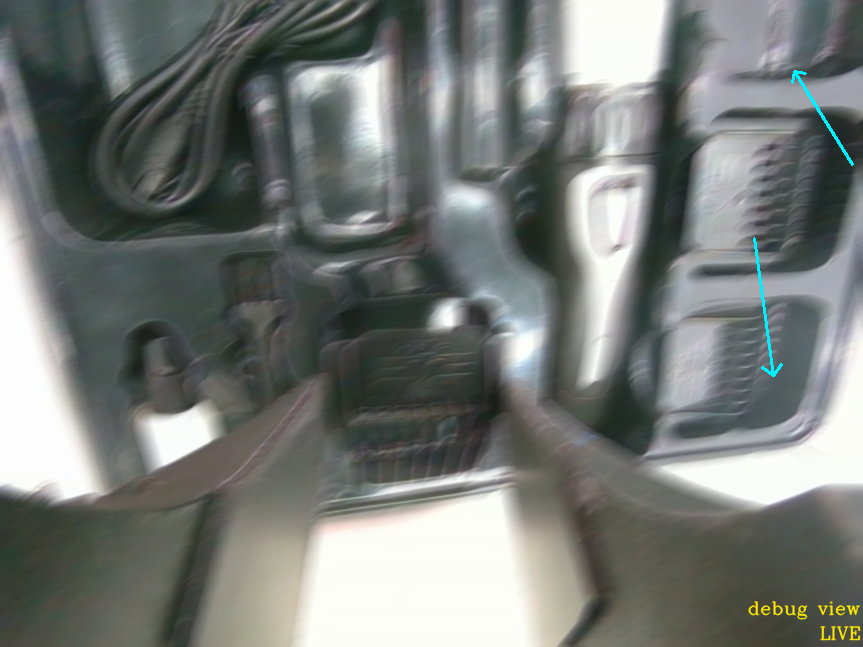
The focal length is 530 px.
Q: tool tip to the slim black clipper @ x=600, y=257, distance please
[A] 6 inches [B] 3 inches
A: B
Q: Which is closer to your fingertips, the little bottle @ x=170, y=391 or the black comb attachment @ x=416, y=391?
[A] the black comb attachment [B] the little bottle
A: A
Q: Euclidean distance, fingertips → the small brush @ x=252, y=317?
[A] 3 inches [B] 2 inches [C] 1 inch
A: B
